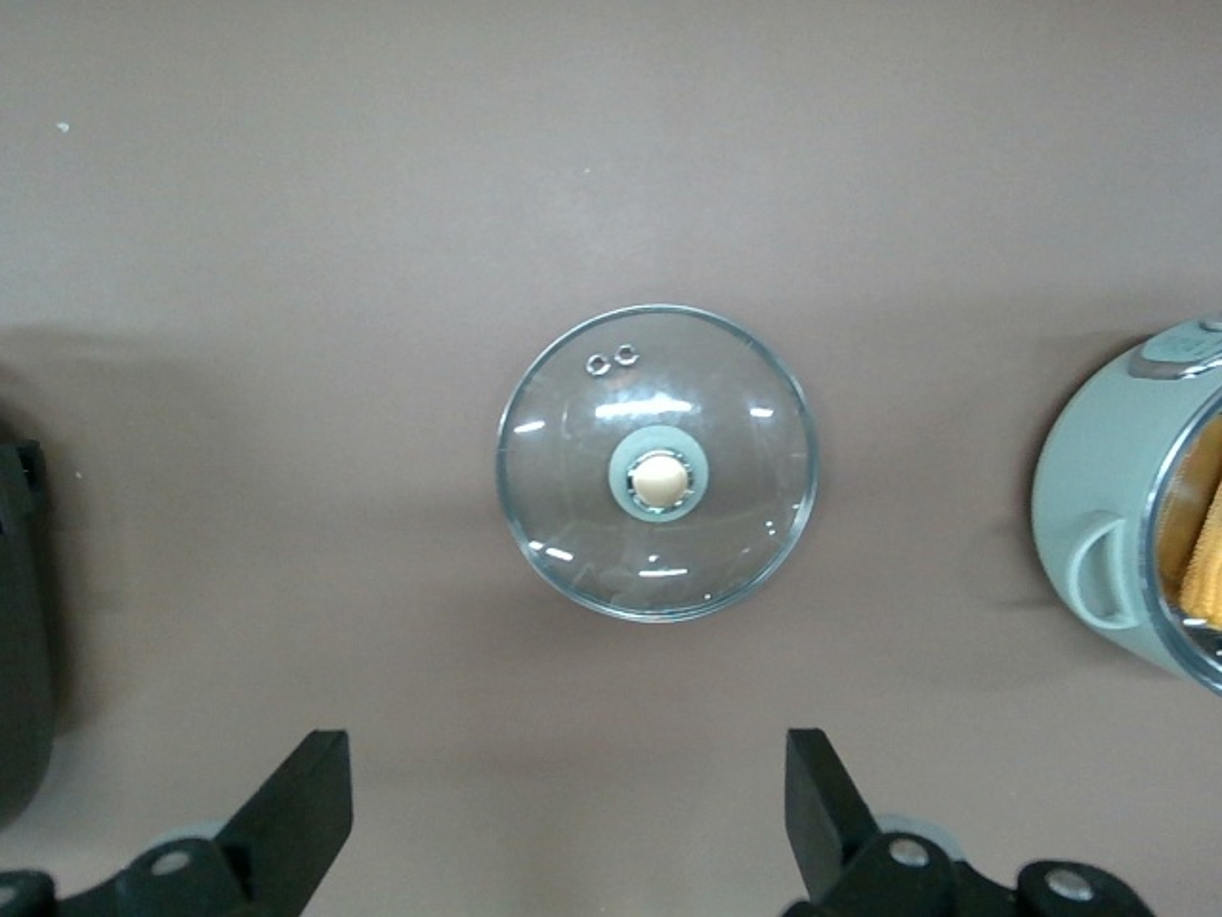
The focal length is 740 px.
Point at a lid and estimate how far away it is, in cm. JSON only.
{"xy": [657, 461], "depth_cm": 53.5}
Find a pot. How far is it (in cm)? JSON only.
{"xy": [1098, 507], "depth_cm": 46.7}
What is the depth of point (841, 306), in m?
0.53
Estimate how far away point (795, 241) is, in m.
0.53
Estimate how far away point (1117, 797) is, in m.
0.60
